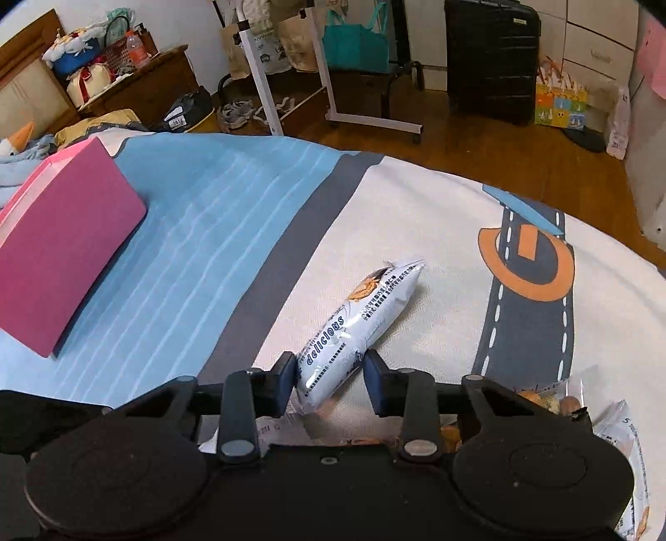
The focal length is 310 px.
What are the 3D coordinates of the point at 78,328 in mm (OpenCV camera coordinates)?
(-253, 38, 238)

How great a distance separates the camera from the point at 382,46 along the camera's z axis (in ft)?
3.206

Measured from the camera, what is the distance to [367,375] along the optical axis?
13.0 cm

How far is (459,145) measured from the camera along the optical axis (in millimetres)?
941

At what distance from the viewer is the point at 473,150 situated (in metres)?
0.915

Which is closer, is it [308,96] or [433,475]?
[433,475]

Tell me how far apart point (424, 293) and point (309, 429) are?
10.7 cm

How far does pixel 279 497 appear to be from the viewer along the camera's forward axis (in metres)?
0.044

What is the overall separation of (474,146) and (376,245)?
0.985 metres

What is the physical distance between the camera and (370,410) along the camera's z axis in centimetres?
15.6

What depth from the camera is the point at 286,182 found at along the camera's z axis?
0.275 m

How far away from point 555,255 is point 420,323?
12.3cm

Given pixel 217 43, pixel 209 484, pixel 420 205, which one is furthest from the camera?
pixel 217 43

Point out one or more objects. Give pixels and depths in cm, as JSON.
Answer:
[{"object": "wooden floor", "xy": [479, 146], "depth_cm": 92.5}, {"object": "black suitcase", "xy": [491, 58], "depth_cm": 77.4}, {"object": "white rack", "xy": [259, 76], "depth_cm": 68.8}, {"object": "bed cover", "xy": [200, 250], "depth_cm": 24.9}, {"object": "pink box", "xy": [63, 254], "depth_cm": 21.2}]

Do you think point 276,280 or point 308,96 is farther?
point 308,96

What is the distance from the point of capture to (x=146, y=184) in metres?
0.336

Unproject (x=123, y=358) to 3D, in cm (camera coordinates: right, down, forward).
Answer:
(-16.6, 5.4, 20.7)

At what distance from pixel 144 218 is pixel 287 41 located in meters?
1.222
